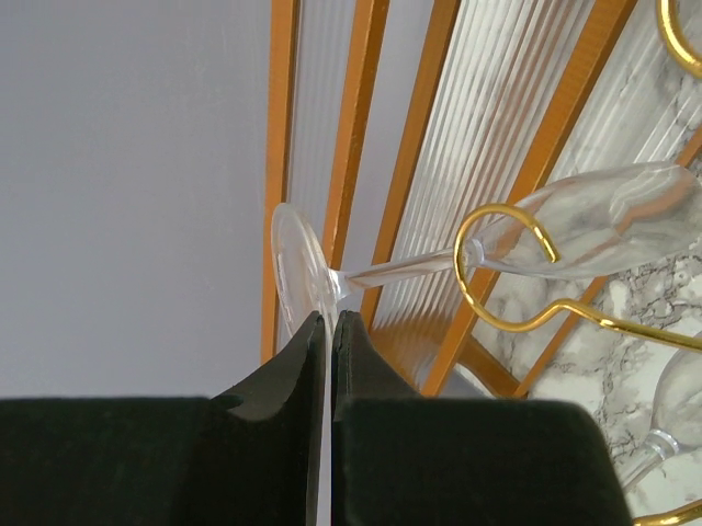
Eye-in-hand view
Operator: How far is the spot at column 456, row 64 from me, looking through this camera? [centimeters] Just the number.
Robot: 51.2
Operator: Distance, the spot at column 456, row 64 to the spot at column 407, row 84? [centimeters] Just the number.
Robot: 15.6
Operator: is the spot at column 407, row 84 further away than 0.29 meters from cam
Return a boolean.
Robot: True
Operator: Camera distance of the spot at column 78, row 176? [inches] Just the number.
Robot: 15.9
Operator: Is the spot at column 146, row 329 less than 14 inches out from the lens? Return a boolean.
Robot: False
